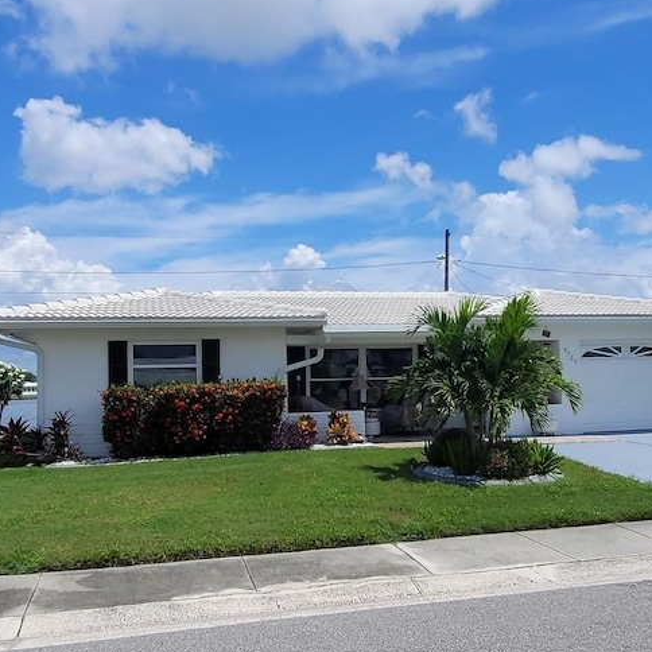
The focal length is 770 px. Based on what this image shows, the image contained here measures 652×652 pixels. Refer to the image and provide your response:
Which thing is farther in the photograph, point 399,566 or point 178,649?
point 399,566

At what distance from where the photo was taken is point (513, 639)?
519 centimetres

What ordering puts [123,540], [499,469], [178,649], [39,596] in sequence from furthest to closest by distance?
[499,469] > [123,540] > [39,596] > [178,649]

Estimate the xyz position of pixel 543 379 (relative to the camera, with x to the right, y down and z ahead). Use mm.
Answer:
(3307, 813, 11564)

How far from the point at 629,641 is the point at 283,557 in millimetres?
3434

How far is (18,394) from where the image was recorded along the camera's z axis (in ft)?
110

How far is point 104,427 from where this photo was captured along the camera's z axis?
14.9m

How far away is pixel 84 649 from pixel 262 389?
32.9 ft

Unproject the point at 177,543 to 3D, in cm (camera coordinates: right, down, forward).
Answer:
(-148, 217, 771)

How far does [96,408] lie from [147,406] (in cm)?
149

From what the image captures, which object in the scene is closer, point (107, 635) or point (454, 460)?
point (107, 635)

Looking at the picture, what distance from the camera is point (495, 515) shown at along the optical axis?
29.0ft

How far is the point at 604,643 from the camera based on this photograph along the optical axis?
5053 mm

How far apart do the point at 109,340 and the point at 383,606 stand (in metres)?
11.0

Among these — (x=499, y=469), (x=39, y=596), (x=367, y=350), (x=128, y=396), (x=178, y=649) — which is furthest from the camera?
(x=367, y=350)

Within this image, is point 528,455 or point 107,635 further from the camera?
point 528,455

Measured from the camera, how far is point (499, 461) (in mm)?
11159

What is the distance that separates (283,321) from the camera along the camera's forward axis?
52.4 feet

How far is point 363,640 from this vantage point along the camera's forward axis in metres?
5.27

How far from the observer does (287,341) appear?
18271 millimetres

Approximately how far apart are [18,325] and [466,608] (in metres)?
11.5

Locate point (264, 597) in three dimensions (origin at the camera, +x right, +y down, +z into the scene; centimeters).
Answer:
(-50, 223, 633)

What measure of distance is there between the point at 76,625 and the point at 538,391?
775cm
